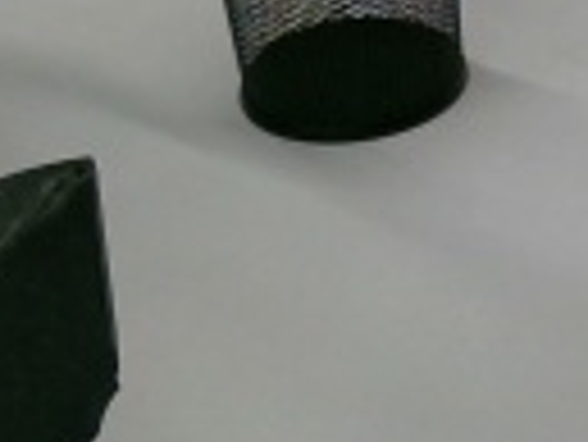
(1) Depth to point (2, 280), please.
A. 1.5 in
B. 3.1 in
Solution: B. 3.1 in
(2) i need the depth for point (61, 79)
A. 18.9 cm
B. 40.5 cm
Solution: B. 40.5 cm
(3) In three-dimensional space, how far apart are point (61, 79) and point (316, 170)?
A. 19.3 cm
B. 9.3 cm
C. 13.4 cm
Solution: C. 13.4 cm
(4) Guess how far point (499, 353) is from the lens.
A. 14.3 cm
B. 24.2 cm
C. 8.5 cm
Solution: B. 24.2 cm
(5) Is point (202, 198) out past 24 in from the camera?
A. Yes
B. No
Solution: B. No
